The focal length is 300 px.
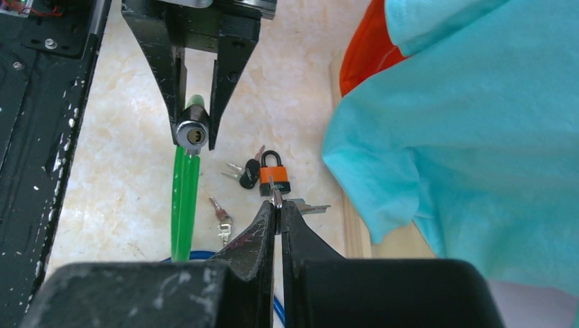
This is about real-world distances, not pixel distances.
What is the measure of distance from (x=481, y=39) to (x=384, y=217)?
0.279 m

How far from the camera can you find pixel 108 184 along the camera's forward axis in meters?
0.397

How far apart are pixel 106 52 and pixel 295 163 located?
338 mm

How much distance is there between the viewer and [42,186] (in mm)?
370

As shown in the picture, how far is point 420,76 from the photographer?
306 millimetres

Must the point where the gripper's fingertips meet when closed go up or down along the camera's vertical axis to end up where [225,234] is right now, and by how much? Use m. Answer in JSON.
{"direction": "down", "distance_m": 0.079}

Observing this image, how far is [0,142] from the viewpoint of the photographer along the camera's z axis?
36.4cm

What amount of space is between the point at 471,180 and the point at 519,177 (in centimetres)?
8.0

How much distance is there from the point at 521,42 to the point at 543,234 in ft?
0.838

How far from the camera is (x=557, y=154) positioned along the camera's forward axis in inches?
10.96

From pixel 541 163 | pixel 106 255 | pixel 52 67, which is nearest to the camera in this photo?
pixel 541 163

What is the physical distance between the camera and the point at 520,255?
15.55 inches

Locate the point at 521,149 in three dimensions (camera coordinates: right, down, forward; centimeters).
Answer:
(23.5, -1.7, 29.5)

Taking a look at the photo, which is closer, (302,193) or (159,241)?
(159,241)

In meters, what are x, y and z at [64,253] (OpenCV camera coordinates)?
(-0.279, 0.108, 0.361)

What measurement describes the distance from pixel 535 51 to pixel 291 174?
336 mm

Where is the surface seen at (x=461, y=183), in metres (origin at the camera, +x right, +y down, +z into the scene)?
(0.259, 0.026, 0.442)

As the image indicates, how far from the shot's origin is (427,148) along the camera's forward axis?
1.379 feet

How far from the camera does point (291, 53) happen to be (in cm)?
55.2

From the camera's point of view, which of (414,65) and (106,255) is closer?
(414,65)

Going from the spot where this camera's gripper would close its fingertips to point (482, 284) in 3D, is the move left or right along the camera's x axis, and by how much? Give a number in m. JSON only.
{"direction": "right", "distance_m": 0.026}

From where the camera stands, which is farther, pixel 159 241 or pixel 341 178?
pixel 341 178

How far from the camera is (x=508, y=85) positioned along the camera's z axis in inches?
10.33

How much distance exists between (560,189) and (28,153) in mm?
629

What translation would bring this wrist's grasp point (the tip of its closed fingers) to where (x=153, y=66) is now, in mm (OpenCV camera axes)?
(-82, -83, 36)

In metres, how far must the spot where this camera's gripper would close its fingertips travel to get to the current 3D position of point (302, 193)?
0.338

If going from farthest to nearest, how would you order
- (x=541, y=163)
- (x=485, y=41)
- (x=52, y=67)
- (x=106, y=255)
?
(x=52, y=67) → (x=106, y=255) → (x=541, y=163) → (x=485, y=41)
